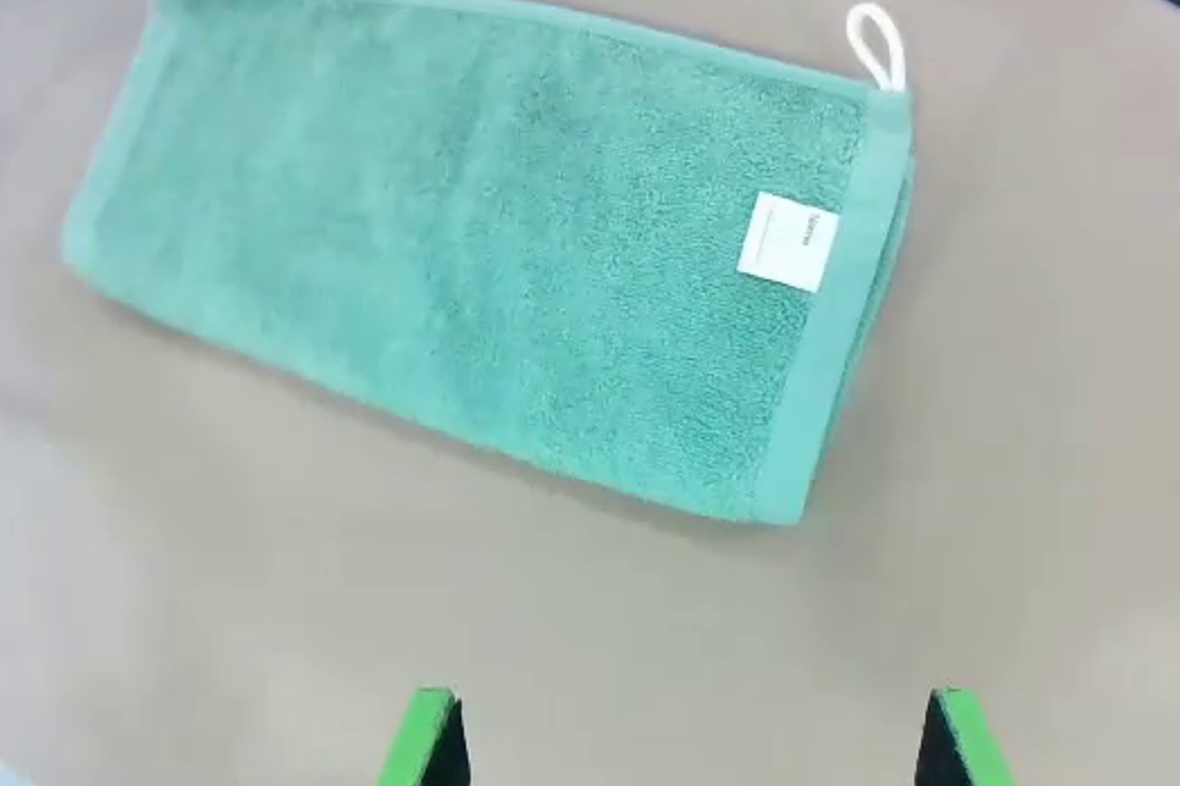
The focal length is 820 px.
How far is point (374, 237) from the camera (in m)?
0.310
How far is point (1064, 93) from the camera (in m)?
0.277
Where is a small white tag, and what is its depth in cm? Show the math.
Position in the image: (787, 246)
Edges: (749, 231), (829, 254)
Apparent size = √((829 - 749)² + (254 - 231)²) = 83 px
Physical size ≈ 3.2 cm
Distance from the camera = focal length × physical size / apparent size = 820 × 3.2 / 83 = 31.6 cm
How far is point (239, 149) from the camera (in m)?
0.308
